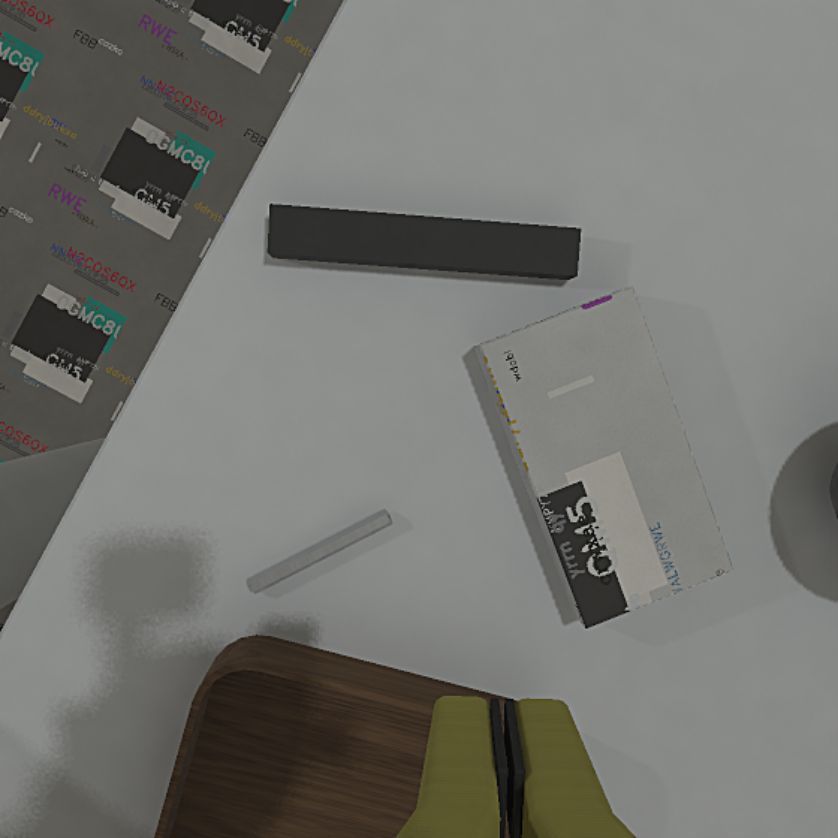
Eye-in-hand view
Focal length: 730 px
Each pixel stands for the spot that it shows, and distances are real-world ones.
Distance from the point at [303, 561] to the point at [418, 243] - 5.6 inches
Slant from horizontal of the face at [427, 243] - 0°
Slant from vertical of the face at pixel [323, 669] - 0°
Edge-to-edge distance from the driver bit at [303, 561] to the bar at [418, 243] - 4.1 inches
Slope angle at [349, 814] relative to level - 0°
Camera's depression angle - 85°
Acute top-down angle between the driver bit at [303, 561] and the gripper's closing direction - 28°
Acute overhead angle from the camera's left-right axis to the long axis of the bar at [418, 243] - 4°
